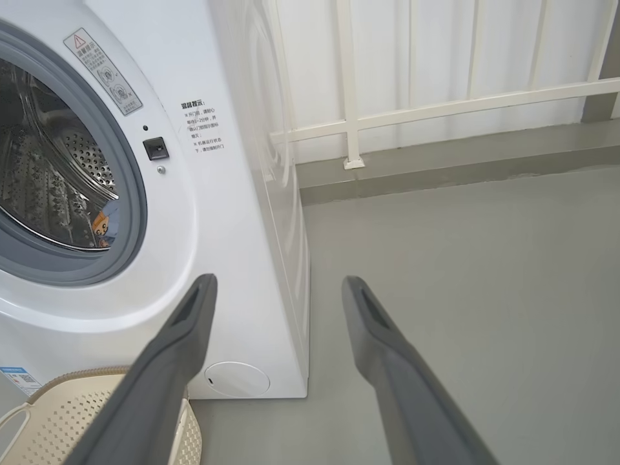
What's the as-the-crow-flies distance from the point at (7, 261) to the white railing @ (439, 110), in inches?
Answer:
47.4 in.
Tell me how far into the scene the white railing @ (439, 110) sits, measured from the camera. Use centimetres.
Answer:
110.2 cm.
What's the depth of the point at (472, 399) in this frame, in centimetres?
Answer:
49.5 cm.
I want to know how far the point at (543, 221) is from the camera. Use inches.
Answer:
34.4 in.
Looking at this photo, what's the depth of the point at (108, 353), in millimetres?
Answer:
466 mm.
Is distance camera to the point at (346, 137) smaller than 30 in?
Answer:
No.
